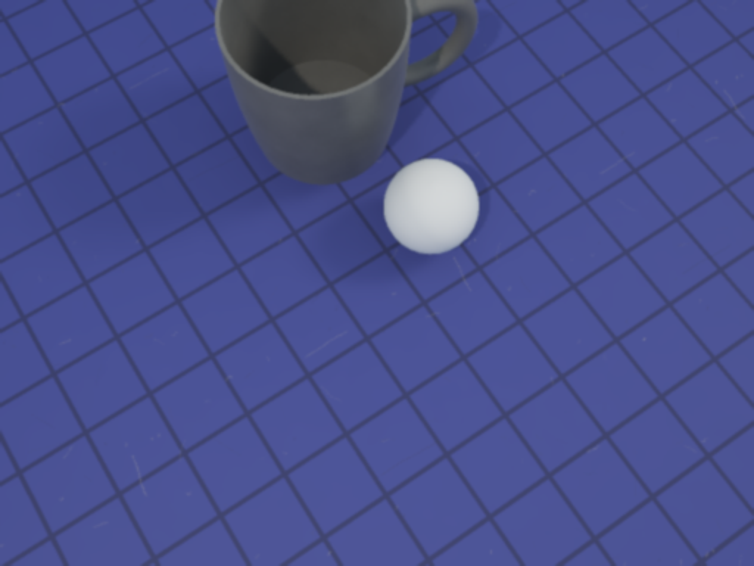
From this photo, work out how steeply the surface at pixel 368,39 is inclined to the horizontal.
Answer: About 84 deg.
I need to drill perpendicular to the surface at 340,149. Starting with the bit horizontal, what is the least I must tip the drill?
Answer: About 5 deg.
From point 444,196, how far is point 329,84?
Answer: About 0.10 m.
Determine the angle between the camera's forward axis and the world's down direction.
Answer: About 21 deg.
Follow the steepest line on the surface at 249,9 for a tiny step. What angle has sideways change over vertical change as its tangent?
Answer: About 2 deg.
